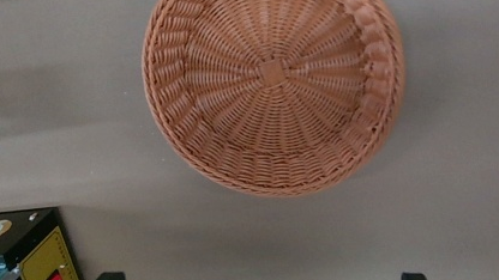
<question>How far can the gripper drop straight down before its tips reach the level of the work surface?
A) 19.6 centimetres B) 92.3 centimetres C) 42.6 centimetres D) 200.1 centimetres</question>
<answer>C</answer>
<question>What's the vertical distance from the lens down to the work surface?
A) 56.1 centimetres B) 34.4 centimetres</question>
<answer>A</answer>
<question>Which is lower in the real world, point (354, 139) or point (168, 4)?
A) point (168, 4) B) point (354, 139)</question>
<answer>B</answer>
